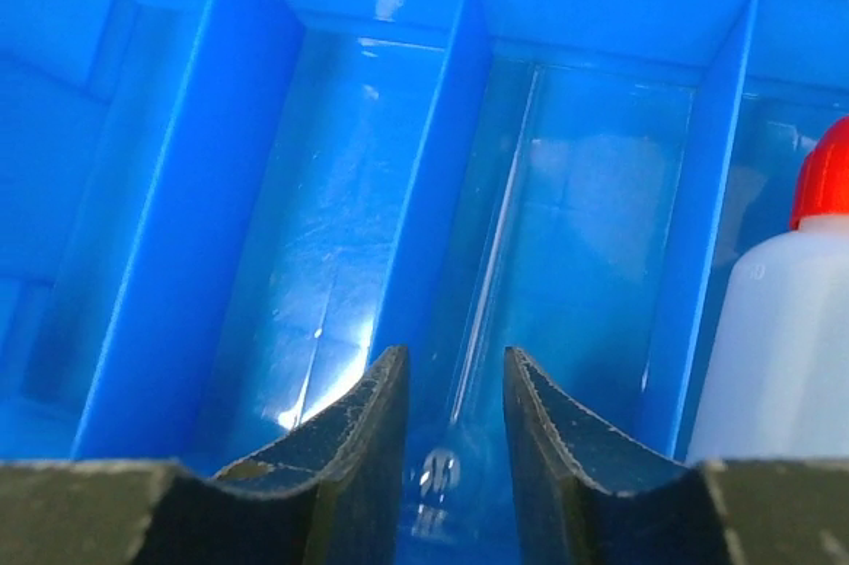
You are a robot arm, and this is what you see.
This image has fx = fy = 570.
If this photo were flipped top-to-bottom, on which side of centre would the blue divided bin @ (x=296, y=152) be: right or left? left
If the camera swivels sideways, in which direction, left or right, is the blue divided bin @ (x=296, y=152) lost before it is ever centred? right
